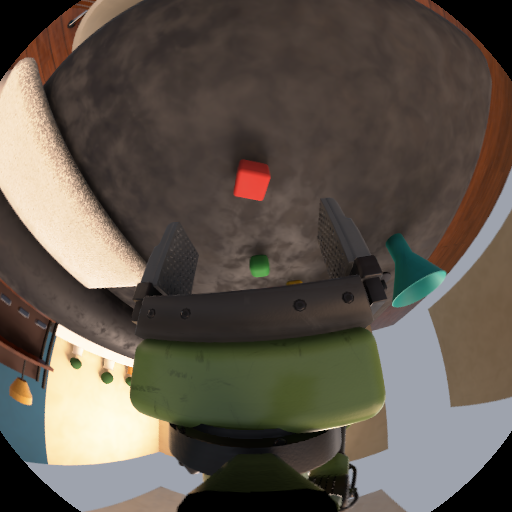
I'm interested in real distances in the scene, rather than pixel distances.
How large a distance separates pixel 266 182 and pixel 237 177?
0.03 meters

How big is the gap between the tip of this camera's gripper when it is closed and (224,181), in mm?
116

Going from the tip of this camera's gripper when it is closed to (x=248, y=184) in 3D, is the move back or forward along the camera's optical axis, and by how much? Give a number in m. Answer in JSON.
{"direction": "forward", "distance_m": 0.053}

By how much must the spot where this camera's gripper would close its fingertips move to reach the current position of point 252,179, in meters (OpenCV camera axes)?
(0.000, -0.058, 0.048)

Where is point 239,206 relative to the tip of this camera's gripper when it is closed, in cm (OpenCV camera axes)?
(-1.9, -4.7, 11.4)

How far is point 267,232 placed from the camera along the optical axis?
0.28 meters

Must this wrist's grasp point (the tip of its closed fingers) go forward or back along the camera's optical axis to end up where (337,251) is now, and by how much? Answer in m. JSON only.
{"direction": "back", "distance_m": 0.038}

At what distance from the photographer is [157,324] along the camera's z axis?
6.5 centimetres

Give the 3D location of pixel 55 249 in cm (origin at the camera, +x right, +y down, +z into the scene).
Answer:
(-41.4, -1.3, 22.5)

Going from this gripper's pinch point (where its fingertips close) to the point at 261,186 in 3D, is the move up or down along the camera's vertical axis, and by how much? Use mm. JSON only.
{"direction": "up", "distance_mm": 53}

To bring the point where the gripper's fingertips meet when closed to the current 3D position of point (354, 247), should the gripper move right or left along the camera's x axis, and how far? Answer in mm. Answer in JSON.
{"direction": "right", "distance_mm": 50}

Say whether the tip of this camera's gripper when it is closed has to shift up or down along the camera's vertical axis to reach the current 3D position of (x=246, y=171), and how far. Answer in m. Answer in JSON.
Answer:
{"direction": "up", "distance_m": 0.065}

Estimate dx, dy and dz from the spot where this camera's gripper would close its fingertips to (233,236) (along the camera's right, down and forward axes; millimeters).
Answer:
(-32, -11, 157)

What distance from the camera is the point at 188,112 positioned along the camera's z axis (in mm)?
144

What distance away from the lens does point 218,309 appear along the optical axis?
0.217 feet

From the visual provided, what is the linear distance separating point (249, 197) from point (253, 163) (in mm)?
39

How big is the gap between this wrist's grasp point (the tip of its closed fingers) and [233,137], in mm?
118

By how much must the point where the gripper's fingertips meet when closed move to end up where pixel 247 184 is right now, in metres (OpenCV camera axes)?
(-0.006, -0.055, 0.053)

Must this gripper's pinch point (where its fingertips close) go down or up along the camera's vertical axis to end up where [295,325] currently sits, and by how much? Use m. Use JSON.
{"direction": "down", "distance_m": 0.042}

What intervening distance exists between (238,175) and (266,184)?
30 millimetres
